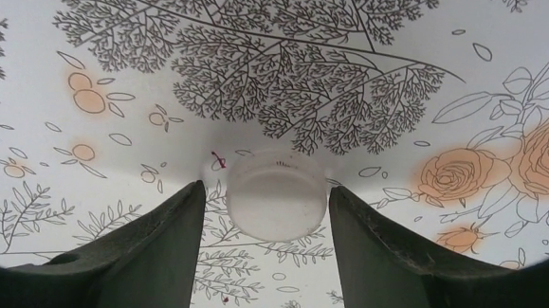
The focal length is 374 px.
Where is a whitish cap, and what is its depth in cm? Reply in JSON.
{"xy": [275, 194], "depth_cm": 13.8}
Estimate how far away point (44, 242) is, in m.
0.177
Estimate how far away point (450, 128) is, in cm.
13.5
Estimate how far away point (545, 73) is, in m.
0.122
